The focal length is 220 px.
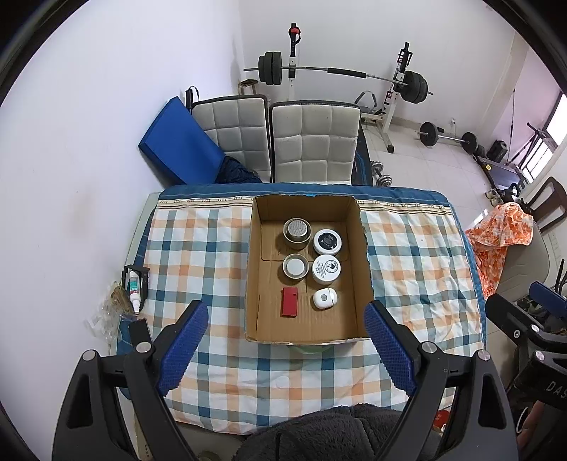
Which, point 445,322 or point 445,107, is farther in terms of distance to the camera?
point 445,107

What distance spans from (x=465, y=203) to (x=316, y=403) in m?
2.196

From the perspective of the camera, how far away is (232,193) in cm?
65.8

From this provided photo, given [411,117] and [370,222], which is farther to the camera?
[411,117]

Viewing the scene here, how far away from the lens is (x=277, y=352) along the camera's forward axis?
452 mm

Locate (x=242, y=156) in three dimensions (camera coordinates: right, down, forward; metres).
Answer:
(-0.223, -0.440, 1.074)

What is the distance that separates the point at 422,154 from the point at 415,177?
46.7 centimetres

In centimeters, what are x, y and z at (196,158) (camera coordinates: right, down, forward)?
(-39.8, -36.8, 87.5)

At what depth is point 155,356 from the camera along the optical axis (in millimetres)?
64

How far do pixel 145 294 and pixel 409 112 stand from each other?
284.9cm

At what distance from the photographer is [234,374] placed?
0.424 metres

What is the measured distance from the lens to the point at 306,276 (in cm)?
54.2

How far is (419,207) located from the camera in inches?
24.16

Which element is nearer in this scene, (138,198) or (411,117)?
(138,198)

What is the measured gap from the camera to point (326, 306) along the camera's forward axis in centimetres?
48.4

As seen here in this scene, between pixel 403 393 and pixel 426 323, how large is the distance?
0.644ft

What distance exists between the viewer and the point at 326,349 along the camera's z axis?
0.452 m

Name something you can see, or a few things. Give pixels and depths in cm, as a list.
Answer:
- black holder (145, 280): 52.2 cm
- checked-cloth desk (198, 255): 56.5 cm
- cardboard box (270, 313): 49.4 cm
